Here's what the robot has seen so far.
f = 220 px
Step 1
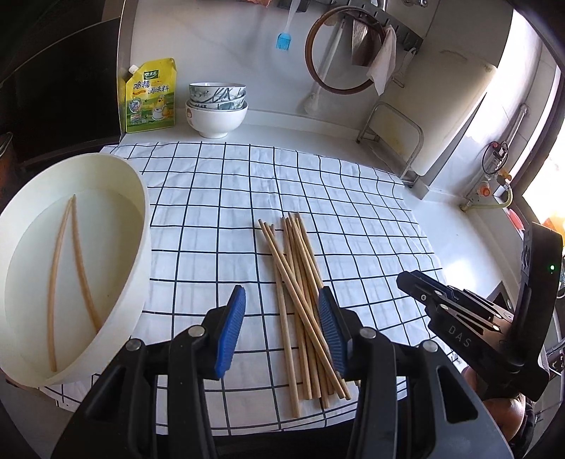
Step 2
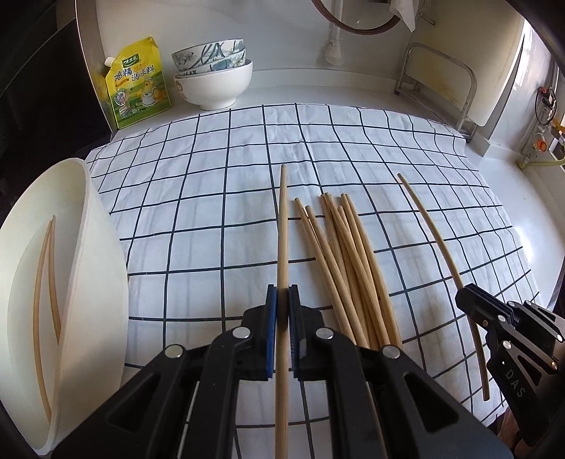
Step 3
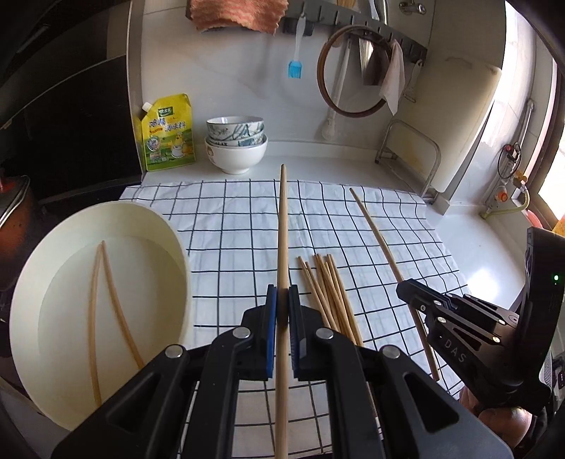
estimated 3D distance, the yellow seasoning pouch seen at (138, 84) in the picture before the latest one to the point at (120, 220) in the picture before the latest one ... 31.1cm
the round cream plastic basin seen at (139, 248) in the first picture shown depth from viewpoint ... 14.0cm
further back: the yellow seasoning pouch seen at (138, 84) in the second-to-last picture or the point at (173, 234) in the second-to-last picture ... the yellow seasoning pouch seen at (138, 84) in the second-to-last picture
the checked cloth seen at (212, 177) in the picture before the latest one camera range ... 21.2cm
